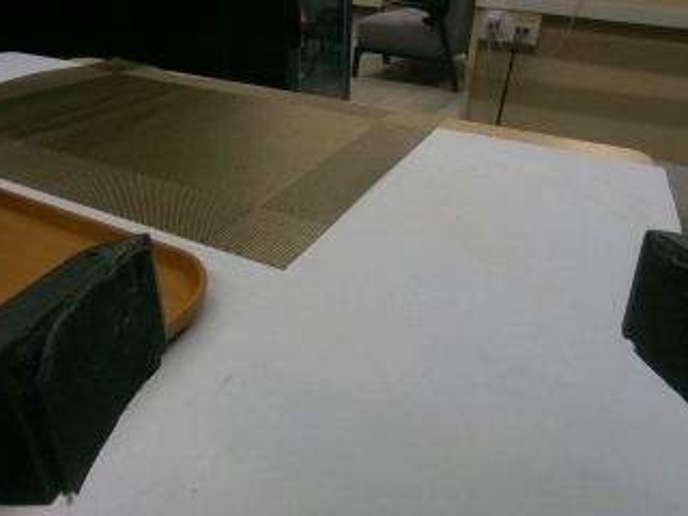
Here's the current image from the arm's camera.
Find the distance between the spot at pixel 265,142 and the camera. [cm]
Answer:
Maybe 39.3 centimeters.
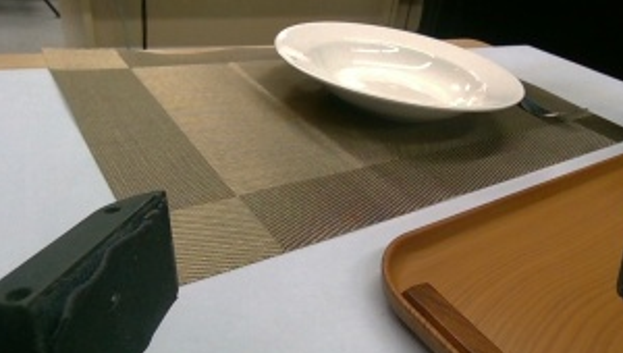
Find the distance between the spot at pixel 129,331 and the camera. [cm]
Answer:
Maybe 7.7 centimeters.
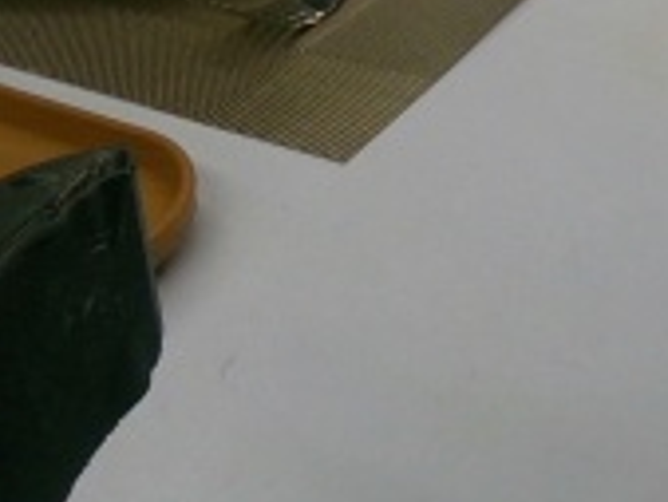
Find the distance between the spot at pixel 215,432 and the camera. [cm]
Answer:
Maybe 17.6 centimeters.
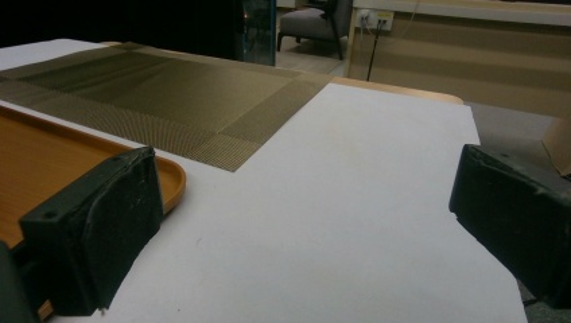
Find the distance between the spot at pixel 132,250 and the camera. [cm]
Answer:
Maybe 7.5 centimeters.
